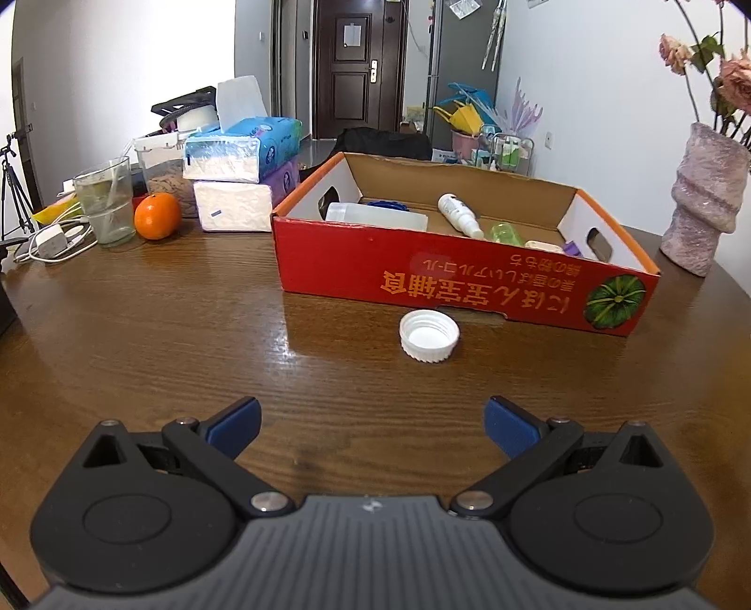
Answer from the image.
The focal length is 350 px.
Across, is the white bottle cap seen at <428, 333> bigger than 20 mm? (yes/no)
Answer:
yes
depth from camera for the white bottle cap seen at <428, 333>
Report lengths in millimetres.
Answer:
roughly 243 mm
Find the depth of the cardboard box seen at <436, 268>. Report lengths in millimetres.
Answer:
roughly 255 mm
I'd like the distance from the camera to the plastic container seen at <340, 212>. Report lengths in millimetres.
Answer:
roughly 278 mm
